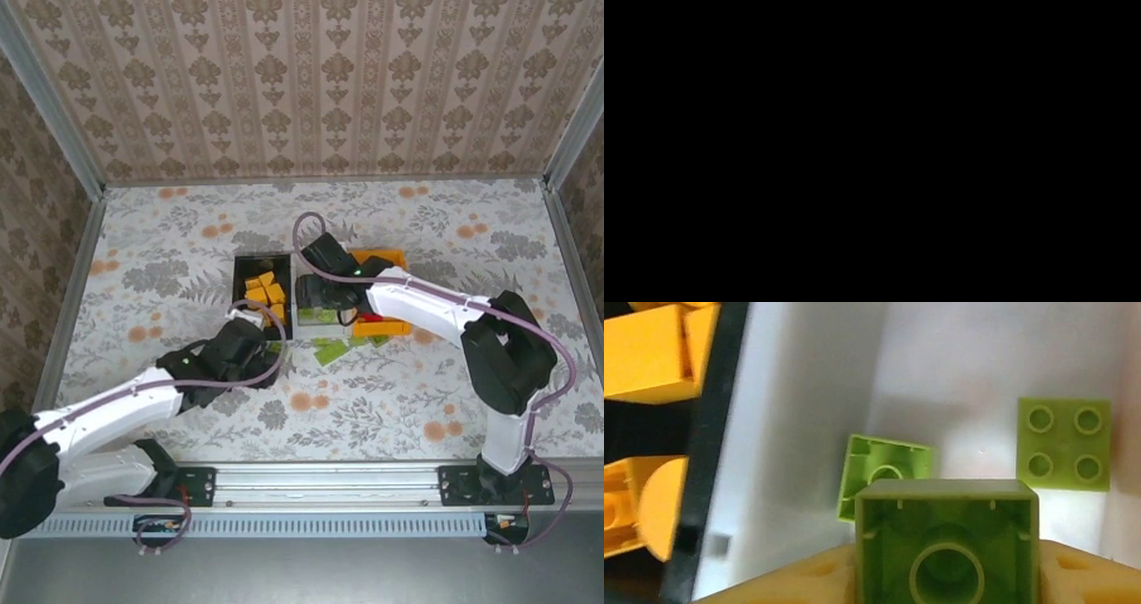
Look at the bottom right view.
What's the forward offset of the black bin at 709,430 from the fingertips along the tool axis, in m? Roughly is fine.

0.04 metres forward.

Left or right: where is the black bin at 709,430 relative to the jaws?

For the black bin at 709,430, it's left.

